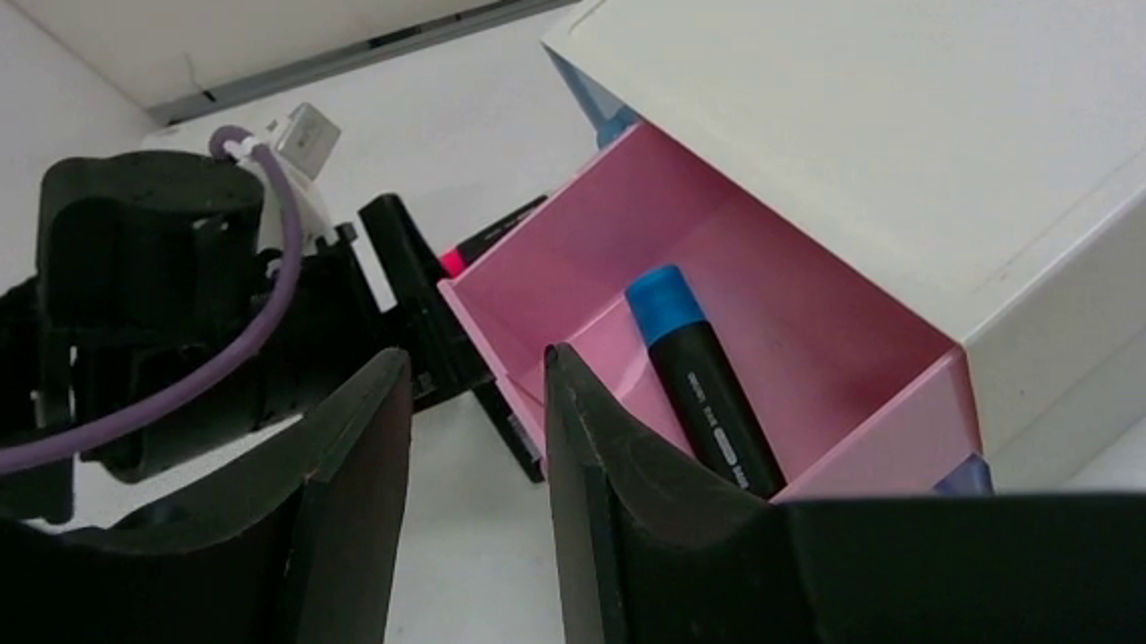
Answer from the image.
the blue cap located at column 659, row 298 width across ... 2.4 cm
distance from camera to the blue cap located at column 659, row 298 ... 32.1 cm
